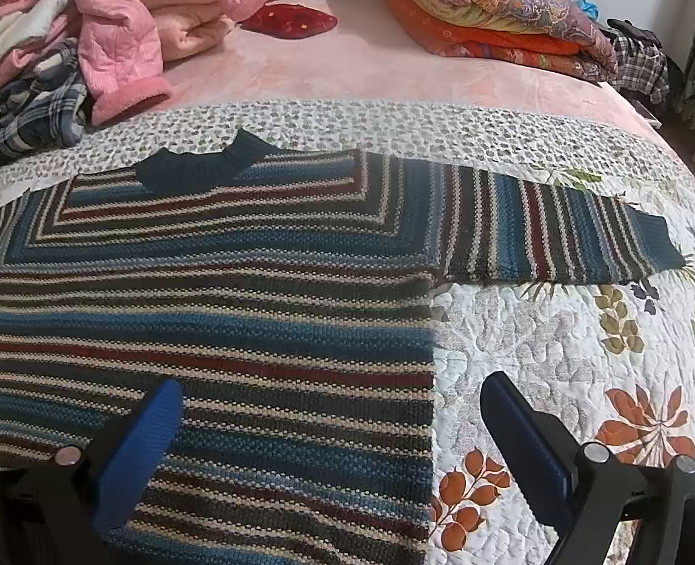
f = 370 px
How far from the camera would you say the surface at (x=555, y=303) is?
The depth at the surface at (x=555, y=303) is 330 mm.
From the viewpoint of this shot, is the surface at (x=615, y=242) under 920 mm away?
yep
What's the range from the camera to the surface at (x=228, y=465)?
Measured from the camera, the surface at (x=228, y=465) is 244 mm away.
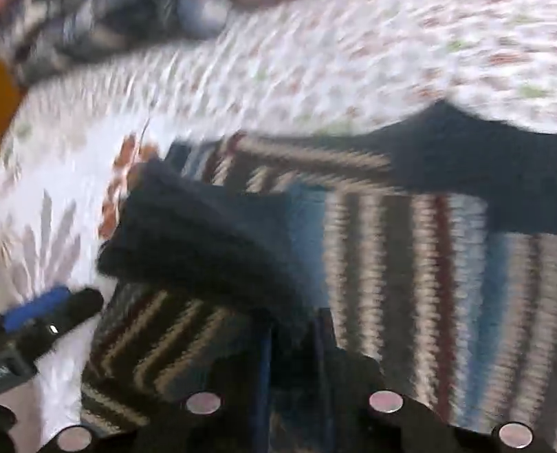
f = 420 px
How far from the camera would you say the surface at (x=274, y=188) is?
The depth at the surface at (x=274, y=188) is 252 mm.
From the viewpoint of this shot, is the surface at (x=18, y=337) under 100 mm away?
nope
What's the range from the camera to the surface at (x=443, y=216)?
Measured from the camera, the surface at (x=443, y=216) is 201 mm away.
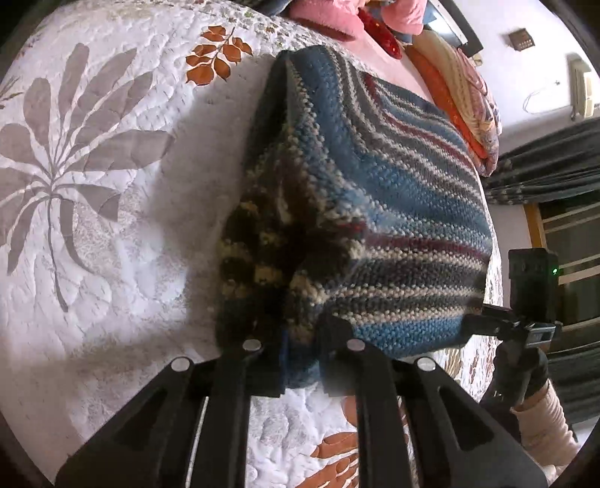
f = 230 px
How far from the camera would you say the surface at (x=496, y=210) is?
The depth at the surface at (x=496, y=210) is 1939 mm.
From the viewpoint of this shot, is the surface at (x=180, y=138) under 220 mm away?
yep
What's the range from the camera to the surface at (x=476, y=262)?
Measured from the camera, the surface at (x=476, y=262) is 148 mm away.
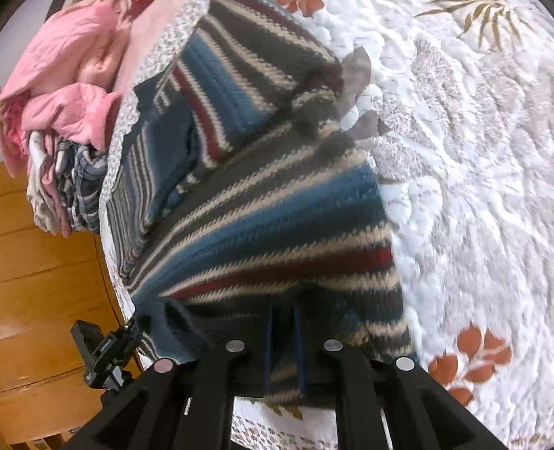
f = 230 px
How far from the camera would you say the surface at (x=387, y=157) is?
The depth at the surface at (x=387, y=157) is 107 mm.
From the viewpoint of this shot, is the surface at (x=334, y=361) under 100 mm away?
yep
What's the range from the camera to the surface at (x=197, y=300)?
Measured from the camera, the surface at (x=197, y=300) is 226 mm away.
